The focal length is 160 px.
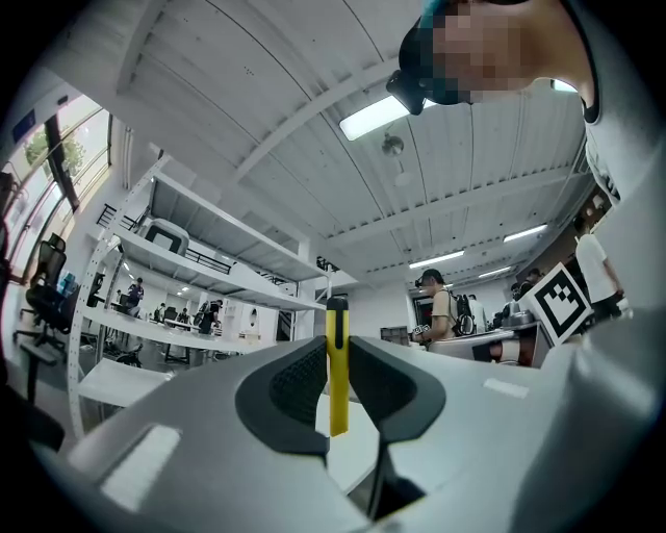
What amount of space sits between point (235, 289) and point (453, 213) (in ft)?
10.640

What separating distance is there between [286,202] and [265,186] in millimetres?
373

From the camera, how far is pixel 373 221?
253.3 cm

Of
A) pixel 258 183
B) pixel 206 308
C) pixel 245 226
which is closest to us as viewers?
pixel 245 226

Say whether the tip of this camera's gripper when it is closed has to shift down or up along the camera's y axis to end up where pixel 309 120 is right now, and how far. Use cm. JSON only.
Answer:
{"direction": "up", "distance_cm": 140.4}

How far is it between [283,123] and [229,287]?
1.595 metres

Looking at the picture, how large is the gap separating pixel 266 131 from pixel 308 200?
1041mm

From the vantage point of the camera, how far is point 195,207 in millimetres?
851

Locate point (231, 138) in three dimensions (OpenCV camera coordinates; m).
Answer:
(-1.115, -1.320, 1.244)

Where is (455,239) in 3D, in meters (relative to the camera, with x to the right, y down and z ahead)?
(2.627, -0.474, 2.939)

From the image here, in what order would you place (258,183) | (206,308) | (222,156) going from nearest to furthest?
(222,156), (258,183), (206,308)

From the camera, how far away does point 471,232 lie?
8.779 feet

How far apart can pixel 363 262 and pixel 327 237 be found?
137.1 centimetres

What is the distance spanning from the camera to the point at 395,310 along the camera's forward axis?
471.1 cm

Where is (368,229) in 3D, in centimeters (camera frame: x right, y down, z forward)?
(56.4, -54.0, 257.6)

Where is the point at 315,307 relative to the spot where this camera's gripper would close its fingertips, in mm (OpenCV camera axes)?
(-215, 437, 1513)

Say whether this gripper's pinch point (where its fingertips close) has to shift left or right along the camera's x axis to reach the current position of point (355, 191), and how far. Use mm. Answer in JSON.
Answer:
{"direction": "right", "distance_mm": 262}

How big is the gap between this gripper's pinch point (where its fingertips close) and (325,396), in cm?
94.9

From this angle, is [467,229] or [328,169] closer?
[328,169]

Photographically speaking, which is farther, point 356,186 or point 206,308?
point 206,308

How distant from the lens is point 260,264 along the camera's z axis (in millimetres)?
1691

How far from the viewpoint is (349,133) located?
3.455 feet

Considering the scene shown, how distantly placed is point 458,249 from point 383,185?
2.827m

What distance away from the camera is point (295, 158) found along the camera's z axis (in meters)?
1.559

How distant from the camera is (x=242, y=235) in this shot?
3.856ft

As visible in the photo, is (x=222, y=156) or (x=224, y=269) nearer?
(x=222, y=156)

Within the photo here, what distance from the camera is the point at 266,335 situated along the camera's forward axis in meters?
3.525
